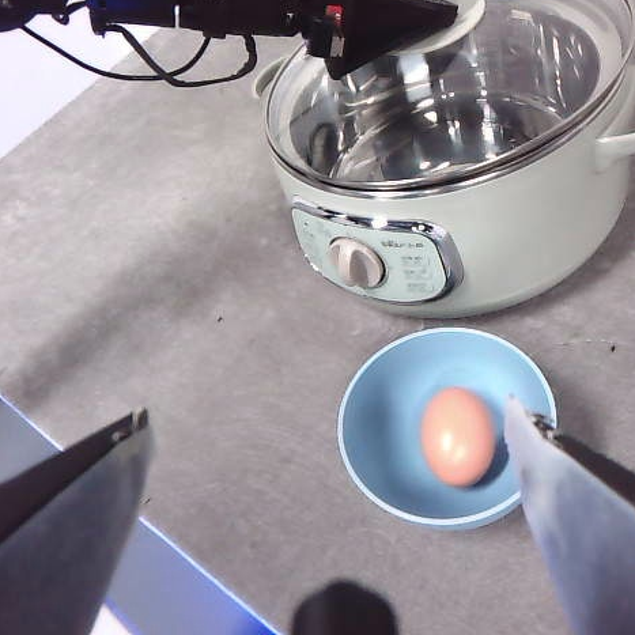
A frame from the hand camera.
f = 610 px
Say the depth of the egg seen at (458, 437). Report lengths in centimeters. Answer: 35.1cm
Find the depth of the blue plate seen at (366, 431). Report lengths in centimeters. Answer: 37.1cm
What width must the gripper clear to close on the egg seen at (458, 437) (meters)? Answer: 0.043m
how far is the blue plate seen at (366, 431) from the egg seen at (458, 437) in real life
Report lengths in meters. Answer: 0.056m
